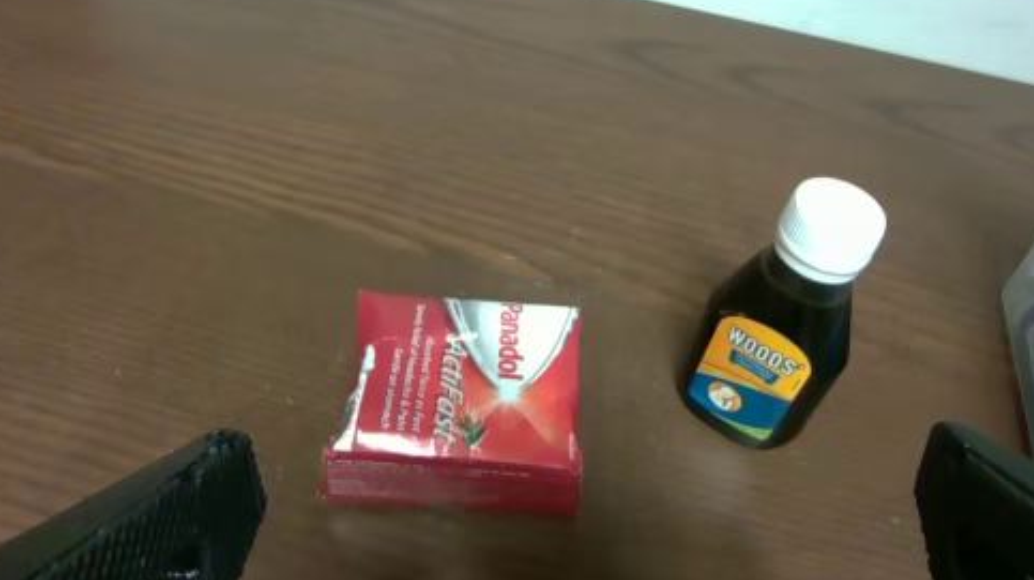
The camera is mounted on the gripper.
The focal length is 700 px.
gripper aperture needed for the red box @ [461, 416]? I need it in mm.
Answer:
76 millimetres
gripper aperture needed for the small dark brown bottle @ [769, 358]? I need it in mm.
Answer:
46 millimetres
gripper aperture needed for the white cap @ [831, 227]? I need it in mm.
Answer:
30 millimetres
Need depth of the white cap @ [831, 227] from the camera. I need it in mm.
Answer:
214 millimetres
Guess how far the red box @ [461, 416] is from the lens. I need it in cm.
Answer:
23.3 centimetres
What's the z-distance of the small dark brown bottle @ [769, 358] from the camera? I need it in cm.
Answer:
24.4 centimetres
